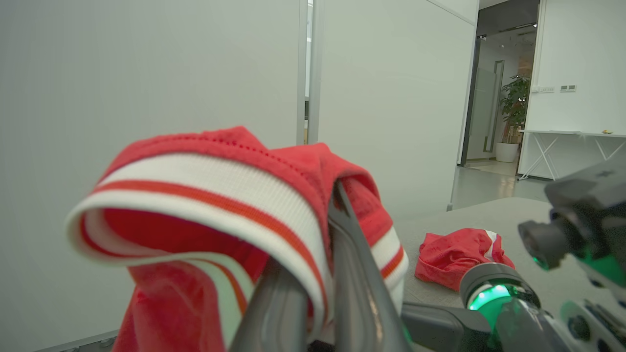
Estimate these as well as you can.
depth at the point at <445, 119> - 121.8cm
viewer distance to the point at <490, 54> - 394.8cm
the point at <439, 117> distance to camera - 119.0cm
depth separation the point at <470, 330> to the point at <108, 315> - 49.9cm
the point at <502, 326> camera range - 11.1cm
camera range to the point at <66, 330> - 56.8cm
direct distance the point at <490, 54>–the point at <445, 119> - 398.1cm
